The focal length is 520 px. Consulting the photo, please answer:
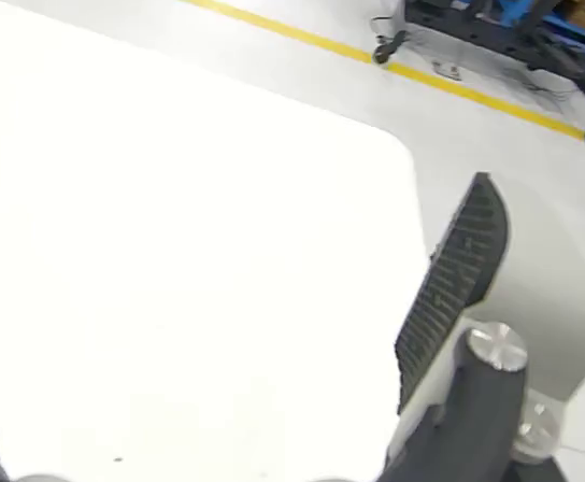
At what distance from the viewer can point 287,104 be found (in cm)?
46.9

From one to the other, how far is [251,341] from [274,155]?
0.167 m

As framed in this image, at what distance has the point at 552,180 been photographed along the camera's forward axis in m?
1.967

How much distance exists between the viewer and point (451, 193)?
1.717 meters

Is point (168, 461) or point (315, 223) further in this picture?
point (315, 223)

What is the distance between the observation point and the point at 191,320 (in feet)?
1.014

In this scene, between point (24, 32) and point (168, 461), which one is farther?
point (24, 32)

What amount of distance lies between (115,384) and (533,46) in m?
2.499

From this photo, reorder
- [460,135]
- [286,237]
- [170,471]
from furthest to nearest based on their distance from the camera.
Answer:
[460,135] → [286,237] → [170,471]

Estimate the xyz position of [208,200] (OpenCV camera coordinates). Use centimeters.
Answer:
(-5.8, -3.1, 36.6)

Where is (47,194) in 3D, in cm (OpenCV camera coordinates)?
(-15.8, -3.1, 31.4)

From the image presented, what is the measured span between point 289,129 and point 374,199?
0.091 m

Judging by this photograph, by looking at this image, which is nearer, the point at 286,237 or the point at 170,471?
the point at 170,471

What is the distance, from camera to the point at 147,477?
0.829 feet

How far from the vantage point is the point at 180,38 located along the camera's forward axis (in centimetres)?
178.9

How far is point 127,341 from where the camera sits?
284mm

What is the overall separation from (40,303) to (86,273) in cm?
3.4

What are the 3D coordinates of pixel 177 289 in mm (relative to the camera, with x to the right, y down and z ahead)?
(-68, 28, 316)

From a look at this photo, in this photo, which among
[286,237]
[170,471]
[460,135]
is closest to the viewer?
[170,471]

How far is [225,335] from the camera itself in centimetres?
31.3

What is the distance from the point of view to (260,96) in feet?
1.515

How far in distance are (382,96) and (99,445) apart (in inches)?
73.20

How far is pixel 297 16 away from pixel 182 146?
2000mm
